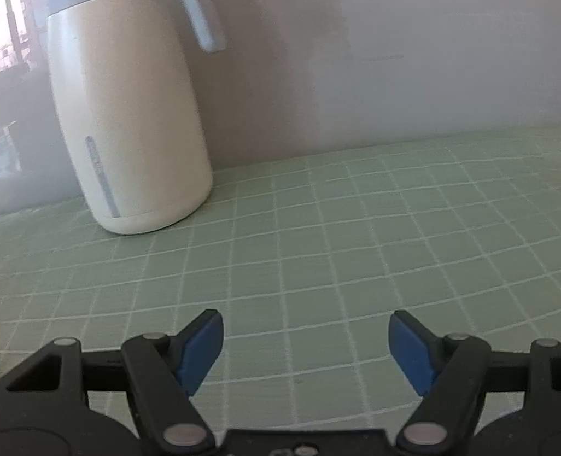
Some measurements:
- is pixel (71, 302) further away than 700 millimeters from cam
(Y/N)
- N
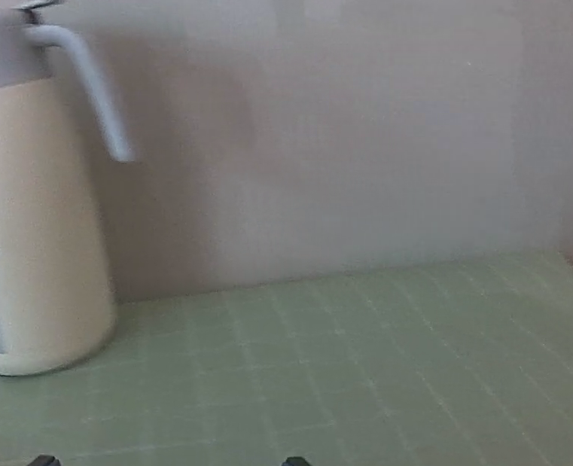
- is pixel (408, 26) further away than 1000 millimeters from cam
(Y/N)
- N
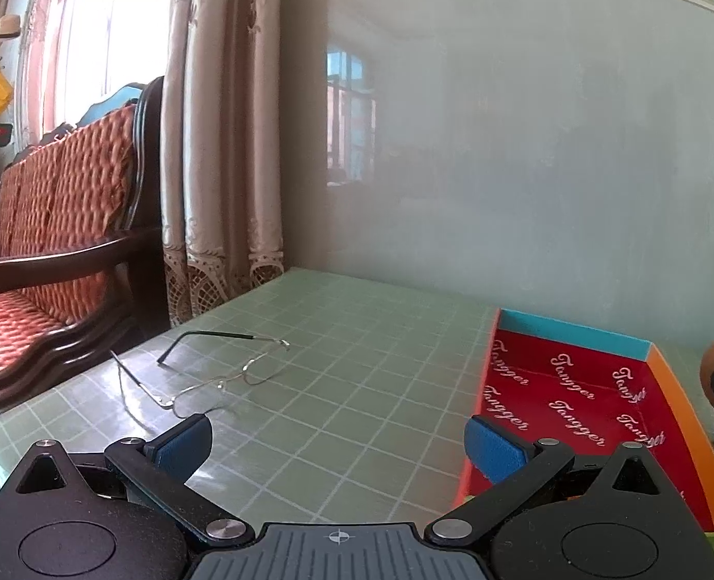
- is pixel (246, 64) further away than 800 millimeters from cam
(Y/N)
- N
